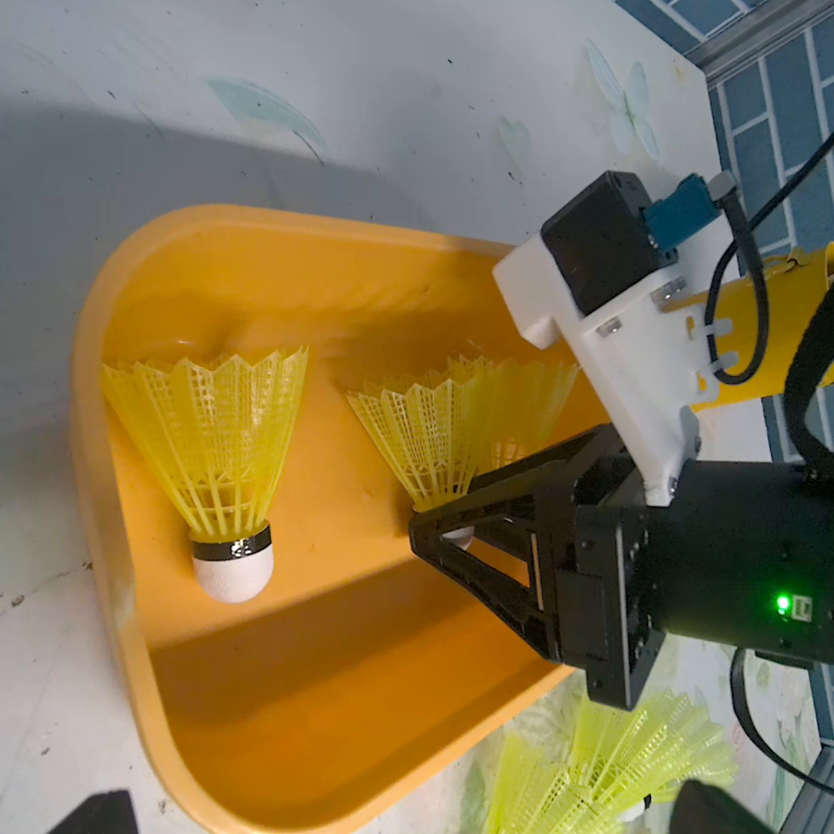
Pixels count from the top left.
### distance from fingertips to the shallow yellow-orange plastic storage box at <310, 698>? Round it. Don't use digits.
Fourteen centimetres

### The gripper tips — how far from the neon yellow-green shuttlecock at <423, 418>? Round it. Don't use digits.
Fifteen centimetres

